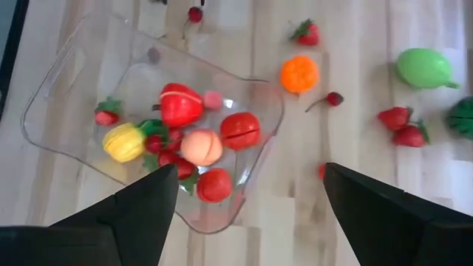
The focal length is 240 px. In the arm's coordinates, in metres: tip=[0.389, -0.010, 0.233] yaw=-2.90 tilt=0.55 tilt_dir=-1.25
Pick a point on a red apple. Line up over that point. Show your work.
Red apple: pixel (181, 105)
Where the gripper would land: (250, 177)
Gap right in the picture: about -0.089 m
Gap up in the picture: about 0.090 m
Picture right, in the arm's axes = (cos(yaw), sin(yaw)) = (cos(-2.90), sin(-2.90)) = (-0.971, -0.239)
Picture up, in the arm's axes = (-sin(yaw), cos(yaw)) = (0.239, -0.971)
Move = gap right * picture right + gap up * picture up = -0.089 * (-0.971, -0.239) + 0.090 * (0.239, -0.971) = (0.108, -0.066) m
Goal = tip + move = (0.389, -0.010) + (0.108, -0.066) = (0.497, -0.076) m
Distance to move = sqrt(0.108^2 + (-0.066)^2) = 0.127 m
Already lined up (within 0.02 m)? 0.127 >= 0.02, so no
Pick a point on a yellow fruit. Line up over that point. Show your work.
Yellow fruit: pixel (124, 142)
Where the gripper would land: (250, 177)
Gap right in the picture: about -0.161 m
Gap up in the picture: about 0.043 m
Picture right, in the arm's axes = (cos(yaw), sin(yaw)) = (cos(-2.90), sin(-2.90)) = (-0.971, -0.239)
Picture up, in the arm's axes = (-sin(yaw), cos(yaw)) = (0.239, -0.971)
Move = gap right * picture right + gap up * picture up = -0.161 * (-0.971, -0.239) + 0.043 * (0.239, -0.971) = (0.167, -0.003) m
Goal = tip + move = (0.389, -0.010) + (0.167, -0.003) = (0.556, -0.013) m
Distance to move = sqrt(0.167^2 + (-0.003)^2) = 0.167 m
Already lined up (within 0.02 m)? 0.167 >= 0.02, so no
